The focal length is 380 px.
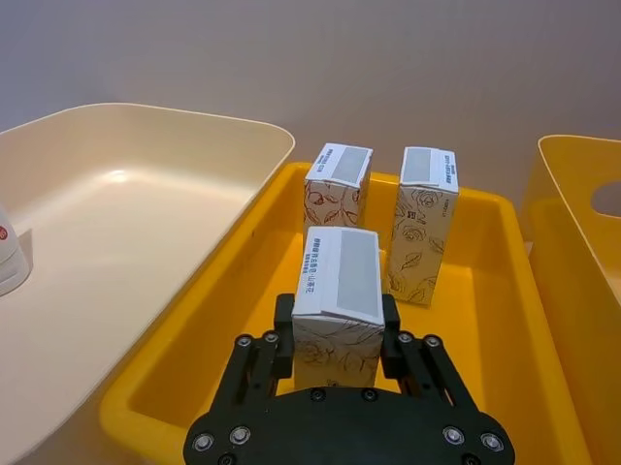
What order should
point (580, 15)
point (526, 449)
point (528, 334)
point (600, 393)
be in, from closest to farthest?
point (600, 393) < point (526, 449) < point (528, 334) < point (580, 15)

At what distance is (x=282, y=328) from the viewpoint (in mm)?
153

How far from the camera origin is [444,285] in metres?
0.305

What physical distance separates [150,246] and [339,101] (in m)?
0.212

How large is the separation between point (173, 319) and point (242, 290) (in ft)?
0.210

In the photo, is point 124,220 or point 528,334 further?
point 124,220

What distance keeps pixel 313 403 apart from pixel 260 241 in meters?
0.150

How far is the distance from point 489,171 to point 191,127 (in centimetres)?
29.3

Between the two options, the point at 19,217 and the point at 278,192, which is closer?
the point at 278,192

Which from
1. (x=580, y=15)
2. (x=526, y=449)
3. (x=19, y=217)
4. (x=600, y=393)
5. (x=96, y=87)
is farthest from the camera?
(x=96, y=87)

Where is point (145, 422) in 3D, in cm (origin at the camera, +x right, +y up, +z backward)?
(-6.1, -7.0, -13.8)

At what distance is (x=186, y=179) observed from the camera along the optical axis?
1.365ft

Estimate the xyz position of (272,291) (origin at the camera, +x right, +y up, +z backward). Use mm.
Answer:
(-30, -44, -287)

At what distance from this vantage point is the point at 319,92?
0.346 metres

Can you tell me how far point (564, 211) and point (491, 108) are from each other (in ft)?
0.493

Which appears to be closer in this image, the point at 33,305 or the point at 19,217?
the point at 33,305

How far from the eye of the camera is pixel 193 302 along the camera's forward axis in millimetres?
187

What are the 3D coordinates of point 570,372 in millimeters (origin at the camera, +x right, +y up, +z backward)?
(111, -60, -162)

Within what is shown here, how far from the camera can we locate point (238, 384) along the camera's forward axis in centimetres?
12.9

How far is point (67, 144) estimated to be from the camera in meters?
0.383

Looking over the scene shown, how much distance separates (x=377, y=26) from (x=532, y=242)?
20.2cm

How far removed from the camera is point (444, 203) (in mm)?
230

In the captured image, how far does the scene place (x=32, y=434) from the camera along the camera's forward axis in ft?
0.683
